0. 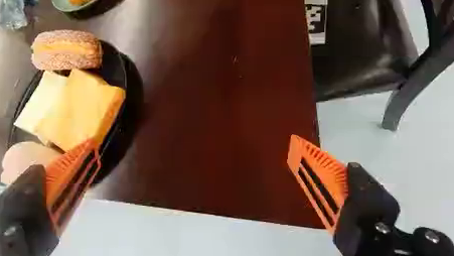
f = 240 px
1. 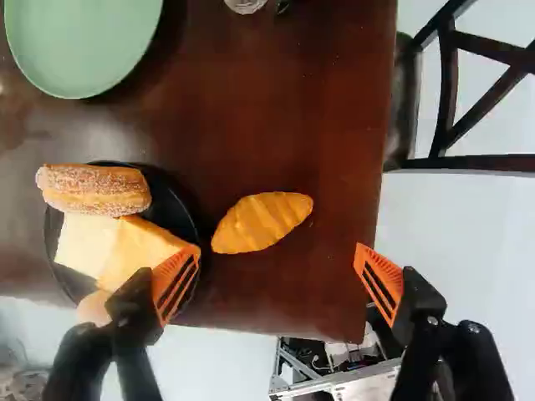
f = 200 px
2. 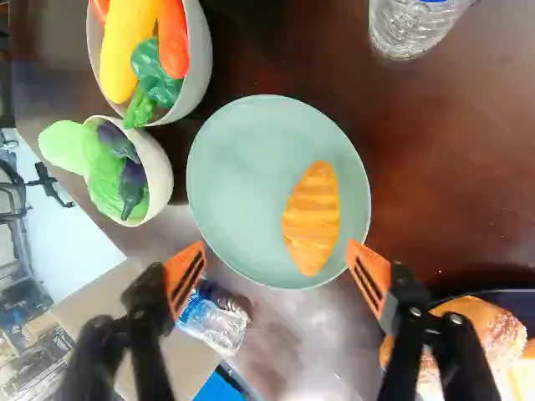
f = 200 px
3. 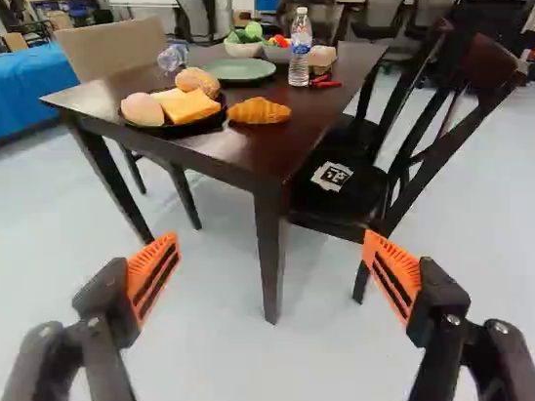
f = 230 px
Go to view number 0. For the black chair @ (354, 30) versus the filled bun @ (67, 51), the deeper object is the black chair.
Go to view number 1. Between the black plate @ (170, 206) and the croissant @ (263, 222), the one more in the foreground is the croissant.
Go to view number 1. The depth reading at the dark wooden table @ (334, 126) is 245 millimetres.
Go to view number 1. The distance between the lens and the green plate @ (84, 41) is 256 millimetres.
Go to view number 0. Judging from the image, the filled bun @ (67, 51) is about 116 millimetres long.
